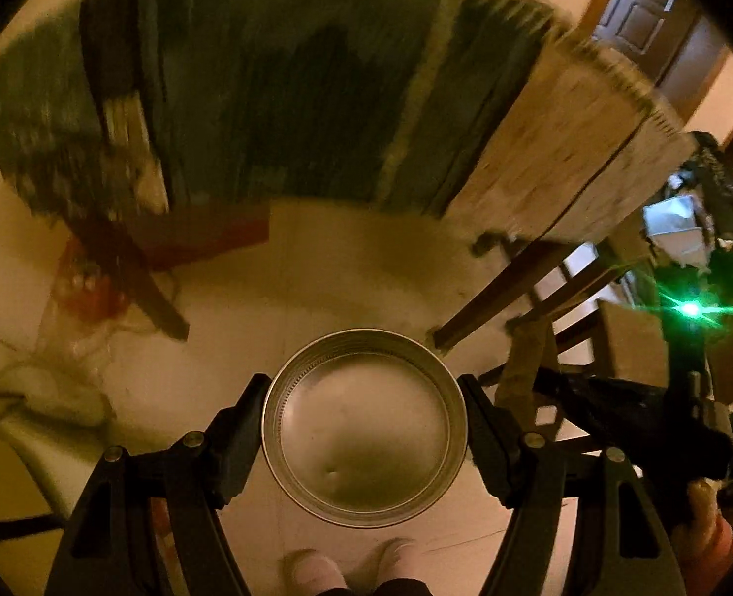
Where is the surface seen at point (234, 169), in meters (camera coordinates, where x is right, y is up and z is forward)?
(-0.099, 0.097, 0.198)

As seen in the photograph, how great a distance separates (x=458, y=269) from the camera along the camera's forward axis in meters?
0.880

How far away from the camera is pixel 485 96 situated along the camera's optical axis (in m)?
0.158

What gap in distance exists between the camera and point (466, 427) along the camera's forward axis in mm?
93

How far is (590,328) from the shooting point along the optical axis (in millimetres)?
403

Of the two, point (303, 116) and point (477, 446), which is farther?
point (303, 116)

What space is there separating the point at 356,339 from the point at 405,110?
157 millimetres

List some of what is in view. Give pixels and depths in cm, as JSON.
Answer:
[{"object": "round metal tin", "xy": [364, 427], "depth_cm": 9.6}]

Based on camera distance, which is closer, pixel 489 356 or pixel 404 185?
pixel 404 185

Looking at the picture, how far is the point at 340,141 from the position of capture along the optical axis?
0.625ft

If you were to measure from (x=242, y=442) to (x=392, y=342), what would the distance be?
0.059 meters

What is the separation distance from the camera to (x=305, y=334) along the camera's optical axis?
679 mm

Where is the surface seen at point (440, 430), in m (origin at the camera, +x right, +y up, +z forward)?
(0.026, -0.046, 0.096)

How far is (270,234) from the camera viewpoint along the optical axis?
781 millimetres

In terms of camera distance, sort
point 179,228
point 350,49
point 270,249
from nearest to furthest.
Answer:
point 350,49 → point 179,228 → point 270,249

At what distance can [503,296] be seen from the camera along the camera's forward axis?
1.677 feet

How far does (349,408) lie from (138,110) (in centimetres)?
22.2

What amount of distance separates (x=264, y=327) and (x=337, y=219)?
1.249 feet
